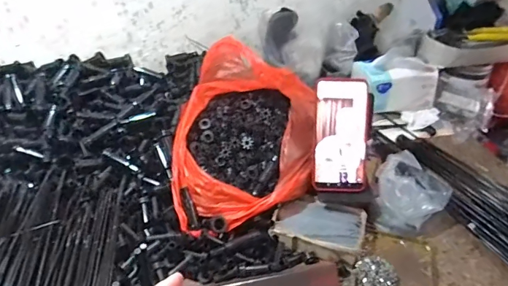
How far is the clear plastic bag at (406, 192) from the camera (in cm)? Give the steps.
Edges: (427, 170), (377, 228)
Actual span ≈ 11.7 cm
Span in pixels = √((427 − 377)² + (228 − 170)²) = 77 px
Focal length ≈ 410 px
Depth = focal length × actual span / span in pixels = 410 × 11.7 / 77 = 62.3 cm
